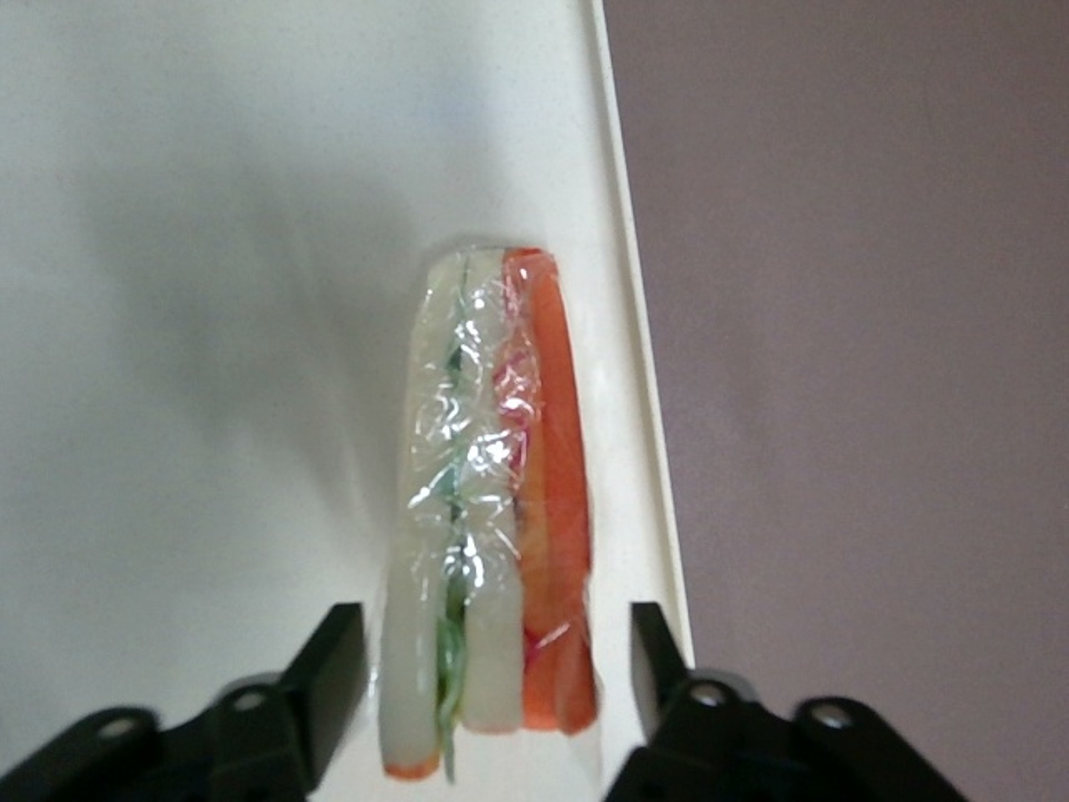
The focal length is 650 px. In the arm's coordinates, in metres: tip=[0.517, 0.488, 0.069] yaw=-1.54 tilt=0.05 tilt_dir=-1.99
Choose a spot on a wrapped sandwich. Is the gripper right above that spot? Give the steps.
Wrapped sandwich: at (493, 517)
Going straight down, the gripper lands at: (501, 622)
Offset right in the image ≈ -0.001 m
Offset up in the image ≈ 0.026 m
Image right, in the arm's axes = (cos(yaw), sin(yaw)) = (cos(-1.54), sin(-1.54)) = (0.031, -1.000)
Image up, in the arm's axes = (-sin(yaw), cos(yaw)) = (1.000, 0.031)
Move = offset right * image right + offset up * image up = -0.001 * (0.031, -1.000) + 0.026 * (1.000, 0.031) = (0.026, 0.002) m
New position = tip + move = (0.517, 0.488) + (0.026, 0.002) = (0.543, 0.490) m
Length of the move = sqrt(0.026^2 + 0.002^2) = 0.026 m
Lined up (within 0.02 m)? 0.026 >= 0.02, so no
